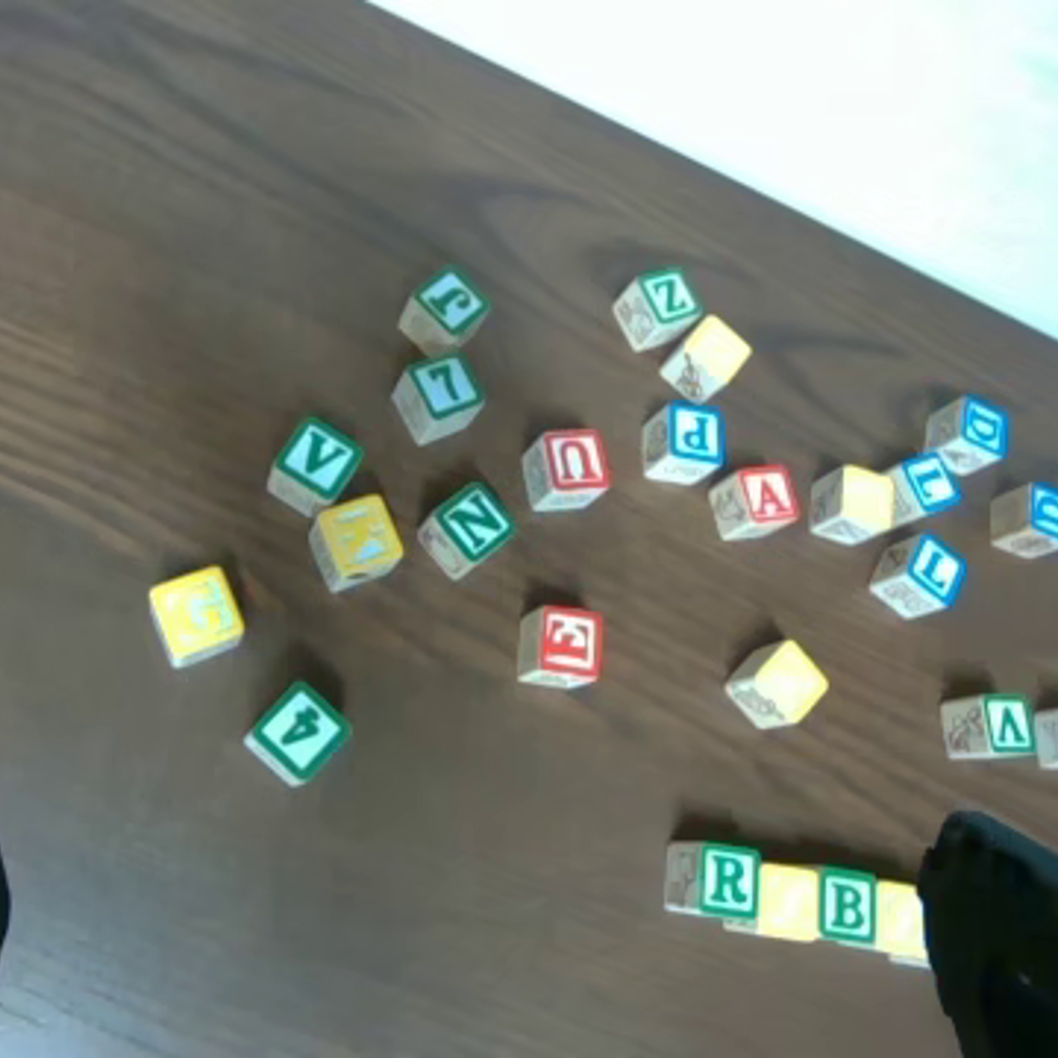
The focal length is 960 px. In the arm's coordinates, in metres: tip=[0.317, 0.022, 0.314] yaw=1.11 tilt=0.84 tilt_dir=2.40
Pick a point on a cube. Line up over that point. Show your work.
Cube: pixel (304, 733)
Where the gripper would land: (210, 868)
Gap right in the image ≈ 0.029 m
Gap up in the image ≈ 0.051 m
Image right, in the arm's axes = (cos(yaw), sin(yaw)) = (cos(1.11), sin(1.11)) = (0.445, 0.896)
Image up, in the arm's axes = (-sin(yaw), cos(yaw)) = (-0.896, 0.445)
Move = gap right · image right + gap up · image up = 0.029 · (0.445, 0.896) + 0.051 · (-0.896, 0.445) = (-0.033, 0.049) m
Goal = tip + move = (0.317, 0.022) + (-0.033, 0.049) = (0.284, 0.071) m
Length of the move = √((-0.033)² + 0.049²) = 0.059 m
Lined up already (within 0.02 m)? 0.059 ≥ 0.02, so no
